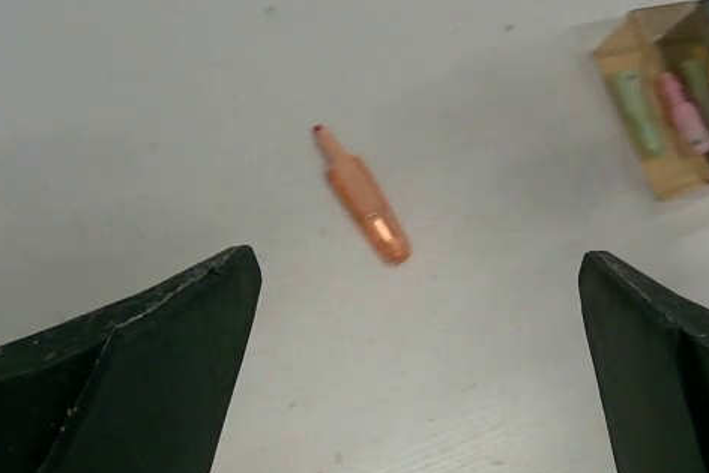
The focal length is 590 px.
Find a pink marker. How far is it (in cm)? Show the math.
Pixel: (684, 116)
Edge pixels: (661, 74), (704, 153)
Size in the image = √((704 − 661)² + (153 − 74)²) = 90 px
Actual size ≈ 8.5 cm
Distance from the camera = focal length × actual size / size in the image = 590 × 8.5 / 90 = 55.7 cm
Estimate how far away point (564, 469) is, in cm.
42.5
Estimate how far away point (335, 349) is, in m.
0.398
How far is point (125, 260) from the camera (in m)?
0.372
